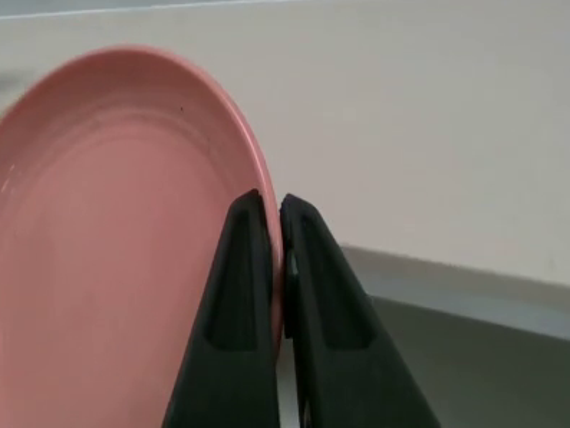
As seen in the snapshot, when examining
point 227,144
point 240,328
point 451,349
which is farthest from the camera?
point 451,349

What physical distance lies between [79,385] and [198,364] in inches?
3.98

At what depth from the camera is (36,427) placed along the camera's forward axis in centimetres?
15.3

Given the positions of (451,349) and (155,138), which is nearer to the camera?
(155,138)

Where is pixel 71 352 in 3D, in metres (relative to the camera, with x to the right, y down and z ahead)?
(-0.076, 0.049, 0.157)

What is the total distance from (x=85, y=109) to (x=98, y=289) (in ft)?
0.226

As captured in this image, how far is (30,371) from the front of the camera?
0.530ft

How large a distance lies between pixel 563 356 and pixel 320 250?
562mm

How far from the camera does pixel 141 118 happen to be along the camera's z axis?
0.539ft

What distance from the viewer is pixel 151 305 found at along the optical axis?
149mm

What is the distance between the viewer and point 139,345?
147mm

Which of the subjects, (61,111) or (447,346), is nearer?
(61,111)

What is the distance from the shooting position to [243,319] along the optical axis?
0.278 ft

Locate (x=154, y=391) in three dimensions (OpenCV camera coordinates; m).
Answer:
(-0.040, 0.054, 0.139)

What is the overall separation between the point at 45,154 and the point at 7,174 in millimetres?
18

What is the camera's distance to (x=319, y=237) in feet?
0.343

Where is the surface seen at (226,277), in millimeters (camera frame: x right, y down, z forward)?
(-12, 13, 93)

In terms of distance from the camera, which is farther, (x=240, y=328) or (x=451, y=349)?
(x=451, y=349)

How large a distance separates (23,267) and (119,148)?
0.062 metres

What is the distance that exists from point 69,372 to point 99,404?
1.8 cm

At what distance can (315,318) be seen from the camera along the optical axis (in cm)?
8.5

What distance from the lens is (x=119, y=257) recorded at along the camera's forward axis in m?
0.159

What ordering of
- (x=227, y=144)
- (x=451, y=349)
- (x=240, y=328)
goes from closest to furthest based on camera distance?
(x=240, y=328) < (x=227, y=144) < (x=451, y=349)
